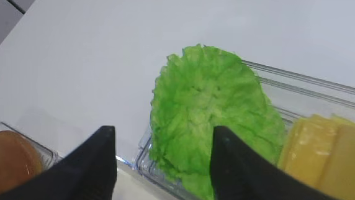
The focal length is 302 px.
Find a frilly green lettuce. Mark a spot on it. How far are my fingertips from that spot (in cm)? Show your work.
Where the fingertips would meet: at (163, 148), depth ≈ 12.2 cm
Frilly green lettuce: at (212, 108), depth ≈ 28.4 cm
Ahead = object depth - fingertip depth = 28.4 - 12.2 = 16.2 cm
Right of the fingertips ≈ 4.5 cm
Down from the fingertips ≈ -0.4 cm
Straight-line distance = √(ahead² + right² + down²) = √(16.2² + 4.5² + (-0.4)²) = 16.8 cm
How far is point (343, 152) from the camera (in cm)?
23.3
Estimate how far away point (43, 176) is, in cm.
7.9
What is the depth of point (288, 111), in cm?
27.7
